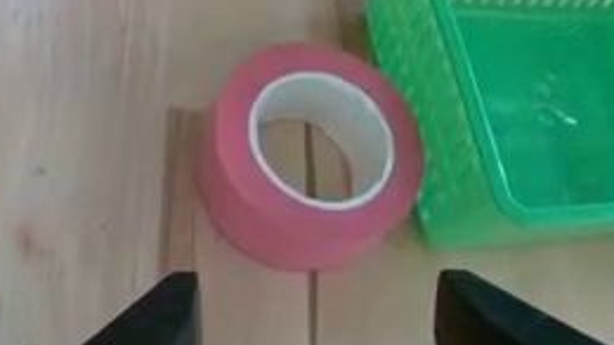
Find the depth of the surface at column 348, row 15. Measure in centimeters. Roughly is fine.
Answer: About 27 centimeters
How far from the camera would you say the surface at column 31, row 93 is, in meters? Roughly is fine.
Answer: About 0.21 meters
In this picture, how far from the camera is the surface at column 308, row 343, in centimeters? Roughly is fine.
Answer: About 21 centimeters
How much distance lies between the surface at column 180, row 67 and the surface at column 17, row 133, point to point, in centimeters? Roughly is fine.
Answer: About 5 centimeters
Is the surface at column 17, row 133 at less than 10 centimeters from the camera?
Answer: No
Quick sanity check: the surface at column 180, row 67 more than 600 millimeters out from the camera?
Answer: No
